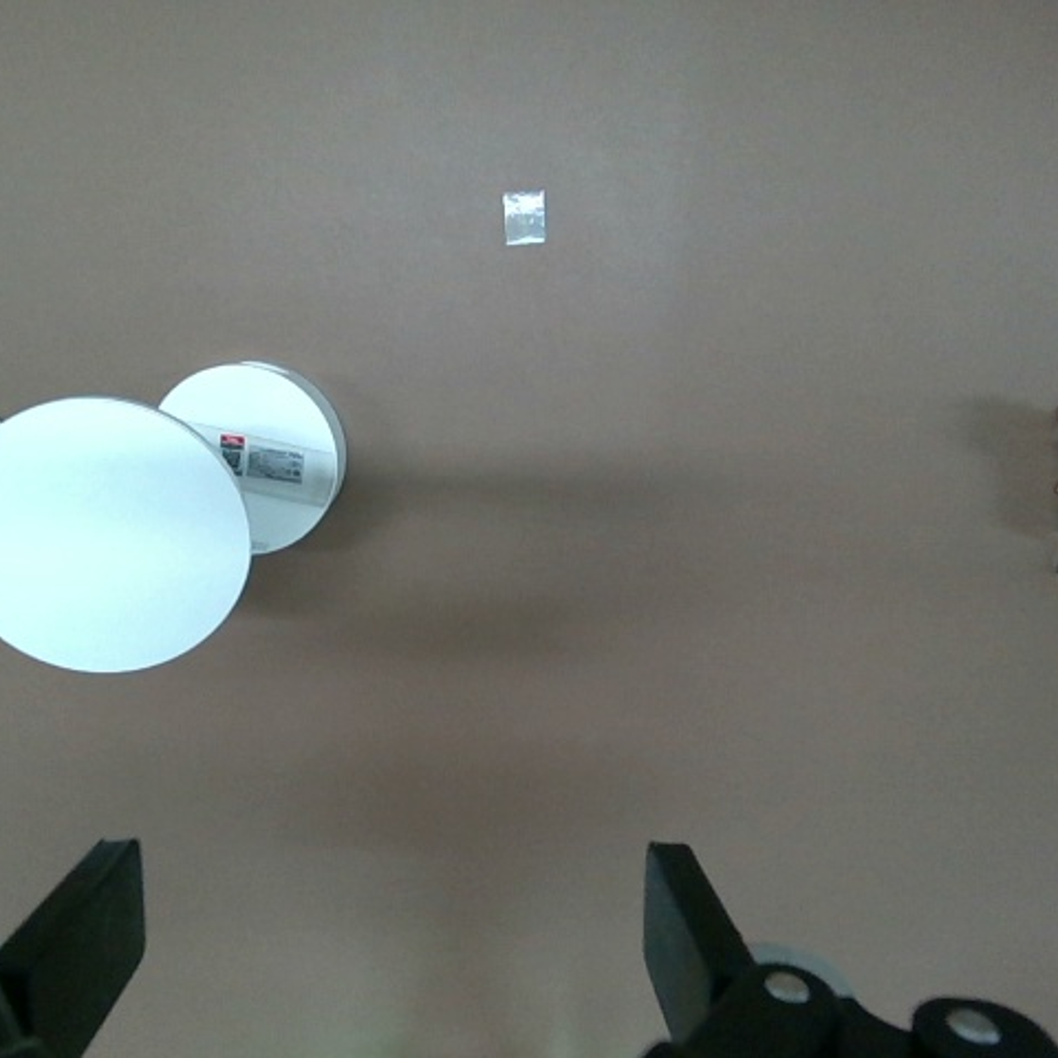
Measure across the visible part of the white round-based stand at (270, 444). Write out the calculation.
Actual size ≈ 10.7 cm
Edges: (221, 367), (318, 519)
Size in the image = sqrt((318 - 221)^2 + (519 - 367)^2) = 180 px
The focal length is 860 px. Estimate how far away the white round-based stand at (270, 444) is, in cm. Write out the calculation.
Distance from the camera = focal length * actual size / size in the image = 860 * 10.7 / 180 = 51.1 cm
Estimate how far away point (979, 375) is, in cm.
52.9
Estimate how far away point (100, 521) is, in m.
0.341
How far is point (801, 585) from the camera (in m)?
0.566
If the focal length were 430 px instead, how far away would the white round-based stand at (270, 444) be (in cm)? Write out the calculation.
Distance from the camera = focal length * actual size / size in the image = 430 * 10.7 / 180 = 25.6 cm
